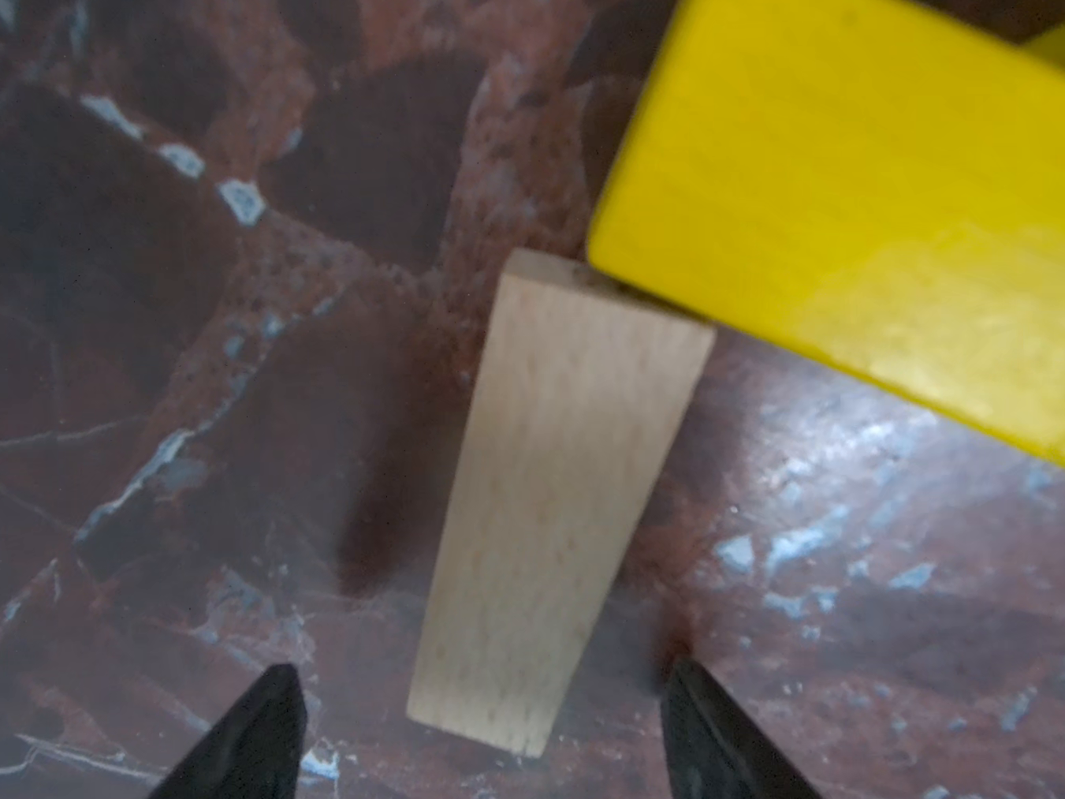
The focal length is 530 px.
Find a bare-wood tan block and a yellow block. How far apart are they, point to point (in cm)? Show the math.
Bare-wood tan block: pixel (594, 358), depth ≈ 6.0 cm
Yellow block: pixel (878, 190), depth ≈ 4.9 cm
Offset in the image plane ≈ 2.8 cm
Depth offset = 6.0 - 4.9 = 1.1 cm
Straight-line distance = √(offset in the image plane² + depth offset²) = √(2.8² + 1.1²) = 3.0 cm
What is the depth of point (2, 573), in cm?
11.9
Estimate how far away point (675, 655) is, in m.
0.094
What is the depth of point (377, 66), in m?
0.065
